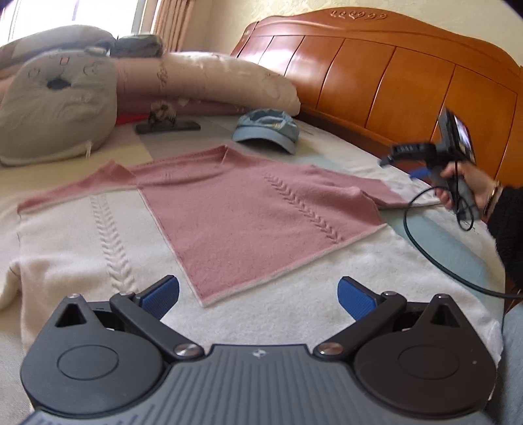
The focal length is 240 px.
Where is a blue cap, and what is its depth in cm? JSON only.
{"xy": [266, 129], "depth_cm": 54.0}
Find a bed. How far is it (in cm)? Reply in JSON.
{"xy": [353, 154], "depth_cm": 68.0}
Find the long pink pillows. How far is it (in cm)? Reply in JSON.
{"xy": [209, 82], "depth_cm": 65.3}
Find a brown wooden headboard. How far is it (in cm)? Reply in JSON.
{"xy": [386, 75], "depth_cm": 69.8}
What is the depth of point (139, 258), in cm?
19.1
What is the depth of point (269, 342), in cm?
15.2
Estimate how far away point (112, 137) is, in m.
0.444
